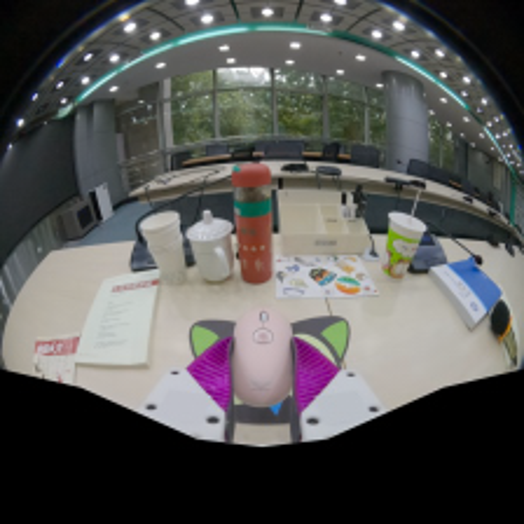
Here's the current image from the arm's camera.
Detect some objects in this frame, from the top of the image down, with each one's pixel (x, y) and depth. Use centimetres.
red water bottle: [251, 183], 29.8 cm
beige storage box: [312, 223], 48.1 cm
white paper cup: [164, 228], 33.2 cm
white lidded mug: [162, 230], 33.1 cm
white paper cup: [405, 232], 31.6 cm
white lidded mug: [211, 237], 34.3 cm
white paper cup: [169, 260], 37.3 cm
sticker sheet: [307, 274], 41.8 cm
white paper document: [115, 331], 28.1 cm

